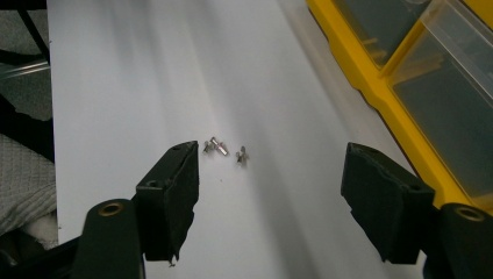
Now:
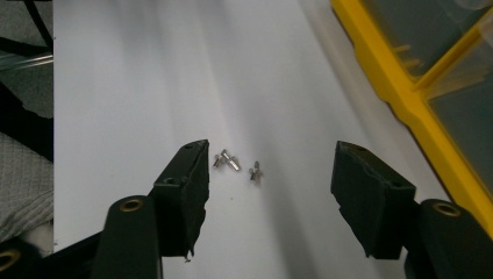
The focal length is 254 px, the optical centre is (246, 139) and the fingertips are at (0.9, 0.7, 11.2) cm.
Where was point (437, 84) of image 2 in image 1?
[399, 70]
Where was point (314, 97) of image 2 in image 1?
[295, 88]
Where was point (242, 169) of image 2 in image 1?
[229, 153]
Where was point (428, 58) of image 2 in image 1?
[389, 48]
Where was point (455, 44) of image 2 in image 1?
[407, 35]
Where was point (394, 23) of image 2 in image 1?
[361, 19]
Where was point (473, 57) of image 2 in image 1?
[427, 46]
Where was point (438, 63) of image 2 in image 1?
[396, 52]
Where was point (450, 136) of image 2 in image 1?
[412, 116]
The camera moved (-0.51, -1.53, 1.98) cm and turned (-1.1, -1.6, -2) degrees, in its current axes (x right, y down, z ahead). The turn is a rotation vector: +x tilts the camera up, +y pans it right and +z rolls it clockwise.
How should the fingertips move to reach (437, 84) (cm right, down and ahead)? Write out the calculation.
In image 1: (399, 70)
Lens distortion: small
With the camera's turn undone = (399, 70) rotated by (1.1, 1.6, 2) degrees = (412, 69)
Disparity in x = 412 - 437 = -25 px
Pixels from centre = 412 - 246 = 166 px
Depth = (focal length · move right - pixels from centre · move ahead) / disparity = (254 · (-0.51) - 166 · 1.98) / (-25) = (-129.54 - 328.68) / (-25) = -458.22 / (-25) = 18.3 cm
Right of the camera ≈ 14.0 cm
Down from the camera ≈ -4.1 cm
Offset = (right, down, depth) - fingertips = (14.0, -4.1, 18.3) - (0.9, 0.7, 11.2) = (13.1, -4.8, 7.1) cm
Between the fingers? no
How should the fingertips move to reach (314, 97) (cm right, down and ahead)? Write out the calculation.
In image 1: (295, 88)
Lens distortion: small, but the shift is too small to rely on once the turn is undone
Depth ≈ 22.2 cm
Right of the camera = (x - centre x) · depth / focal length = (314 - 246) · 22.2 / 254 = 5.9 cm
Down from the camera = (y - centre y) · depth / focal length = (97 - 139) · 22.2 / 254 = -3.7 cm
Offset = (right, down, depth) - fingertips = (5.9, -3.7, 22.2) - (0.9, 0.7, 11.2) = (5.0, -4.4, 11.0) cm
Between the fingers? no
